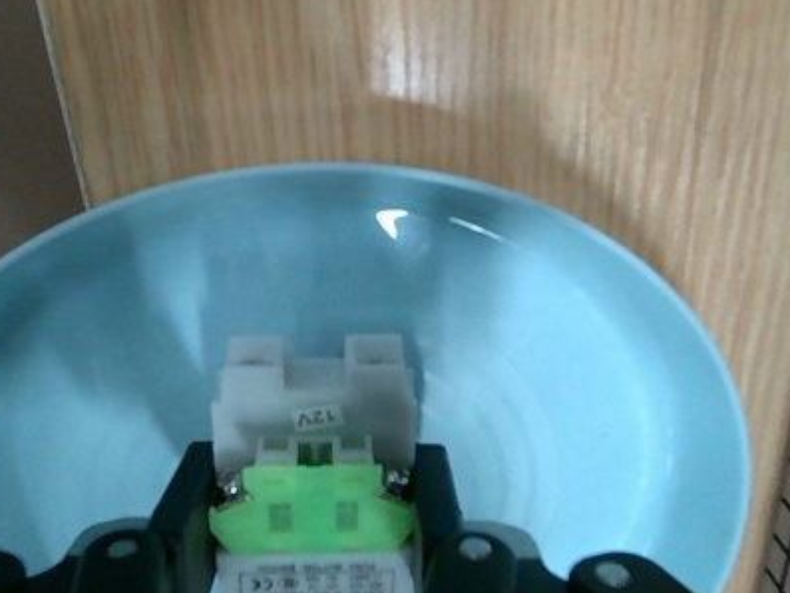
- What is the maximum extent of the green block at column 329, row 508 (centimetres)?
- ~3.5 cm
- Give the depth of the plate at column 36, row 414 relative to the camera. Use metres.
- ~0.154 m
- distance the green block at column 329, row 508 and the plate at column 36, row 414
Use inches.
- ~2.5 in
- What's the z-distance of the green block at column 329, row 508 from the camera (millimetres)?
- ~135 mm
